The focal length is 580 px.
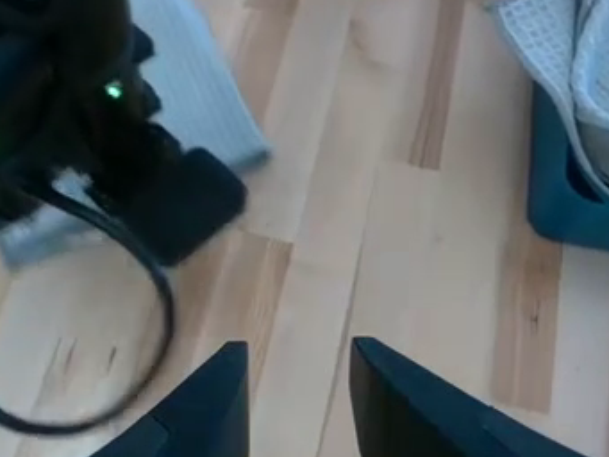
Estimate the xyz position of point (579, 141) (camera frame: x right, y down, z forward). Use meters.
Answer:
(0.163, -0.051, 0.368)

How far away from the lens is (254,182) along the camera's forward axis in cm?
41.3

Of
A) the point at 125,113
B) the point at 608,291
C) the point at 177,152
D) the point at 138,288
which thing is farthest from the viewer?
the point at 608,291

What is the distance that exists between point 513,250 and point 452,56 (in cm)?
16.5

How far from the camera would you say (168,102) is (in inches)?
16.32

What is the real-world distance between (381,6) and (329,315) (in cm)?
26.6

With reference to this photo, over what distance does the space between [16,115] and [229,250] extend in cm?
20.3

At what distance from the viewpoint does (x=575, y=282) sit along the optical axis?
0.403m

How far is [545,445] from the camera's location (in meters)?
0.067

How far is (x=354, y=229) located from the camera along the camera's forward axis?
0.404m

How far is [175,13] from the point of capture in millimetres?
443

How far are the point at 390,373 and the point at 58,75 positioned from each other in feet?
0.607

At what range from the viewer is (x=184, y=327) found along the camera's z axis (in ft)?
1.197

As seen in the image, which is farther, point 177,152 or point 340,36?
point 340,36

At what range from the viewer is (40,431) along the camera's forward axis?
32.9 cm

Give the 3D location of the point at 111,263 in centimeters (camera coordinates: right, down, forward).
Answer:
(-13.0, 2.3, 37.8)

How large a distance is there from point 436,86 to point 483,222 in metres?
0.116

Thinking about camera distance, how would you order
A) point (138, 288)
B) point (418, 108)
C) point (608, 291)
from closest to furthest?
point (138, 288) → point (608, 291) → point (418, 108)

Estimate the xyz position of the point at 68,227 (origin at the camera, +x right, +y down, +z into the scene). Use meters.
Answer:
(-0.154, -0.001, 0.363)

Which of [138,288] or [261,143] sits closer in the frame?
[138,288]

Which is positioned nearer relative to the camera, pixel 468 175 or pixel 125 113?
pixel 125 113

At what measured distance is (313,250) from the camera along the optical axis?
39.5 cm

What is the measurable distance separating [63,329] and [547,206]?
0.322 metres
